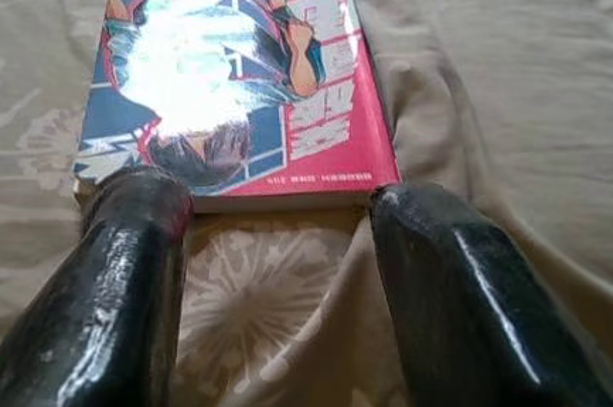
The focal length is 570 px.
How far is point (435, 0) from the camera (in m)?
0.325
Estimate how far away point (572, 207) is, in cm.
24.5
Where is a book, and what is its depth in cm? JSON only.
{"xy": [227, 67], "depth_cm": 26.6}
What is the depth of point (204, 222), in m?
0.226
